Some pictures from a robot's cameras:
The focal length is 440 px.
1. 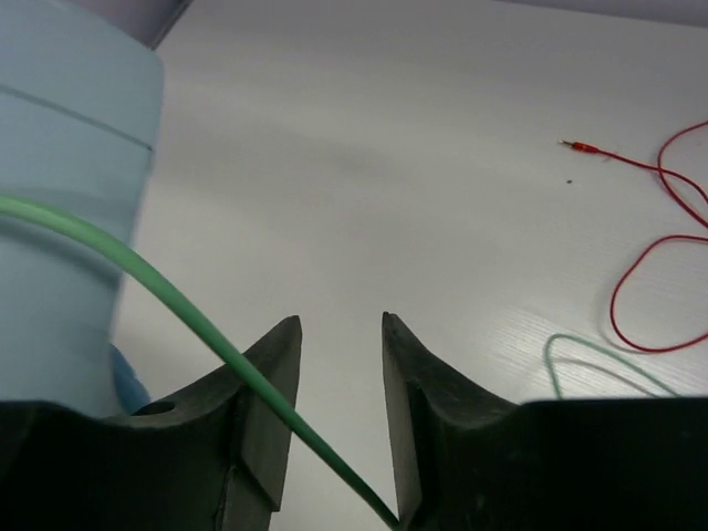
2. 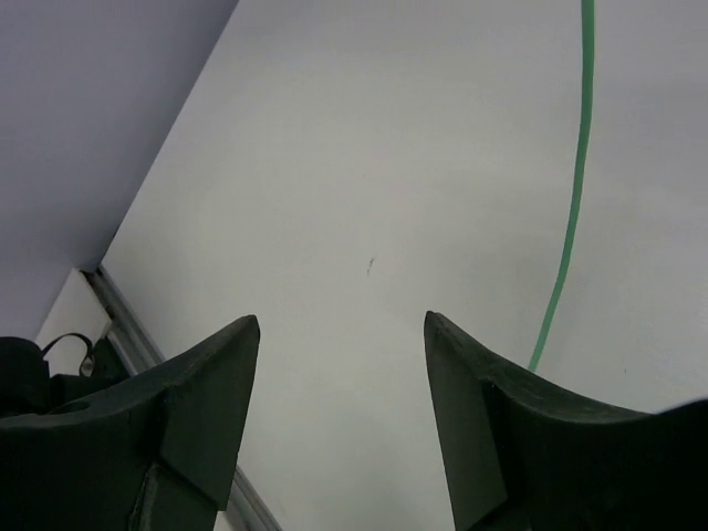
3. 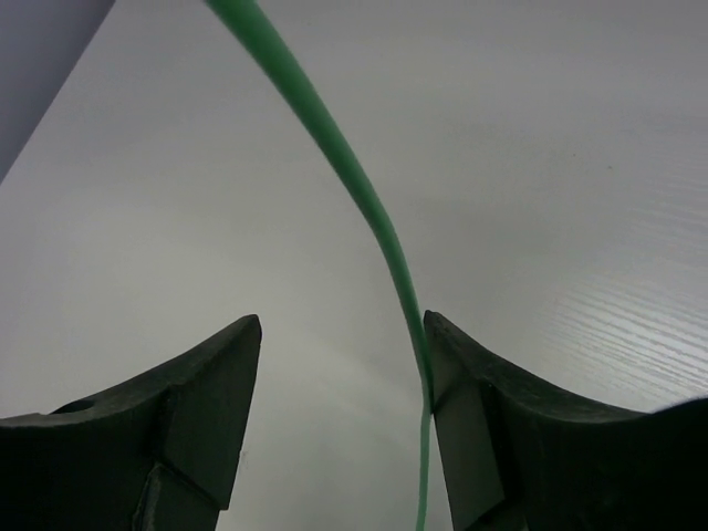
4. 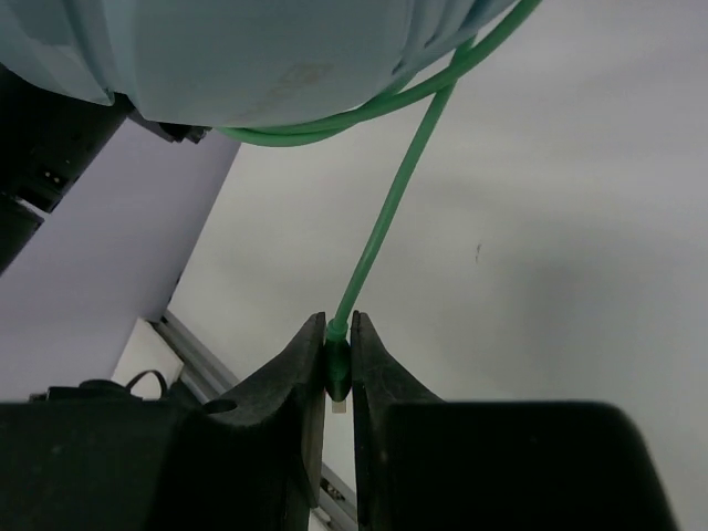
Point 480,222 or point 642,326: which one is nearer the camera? Point 642,326.
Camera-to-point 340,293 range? 37.4 centimeters.
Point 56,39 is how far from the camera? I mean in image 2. 54.1 centimeters.
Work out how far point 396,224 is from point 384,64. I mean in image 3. 12.8 centimeters.
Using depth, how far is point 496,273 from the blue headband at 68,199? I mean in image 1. 38.2 centimeters.
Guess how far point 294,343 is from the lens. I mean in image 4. 11.4 centimeters.
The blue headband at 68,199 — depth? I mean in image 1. 7.6 centimeters.
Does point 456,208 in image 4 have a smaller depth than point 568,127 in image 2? No.
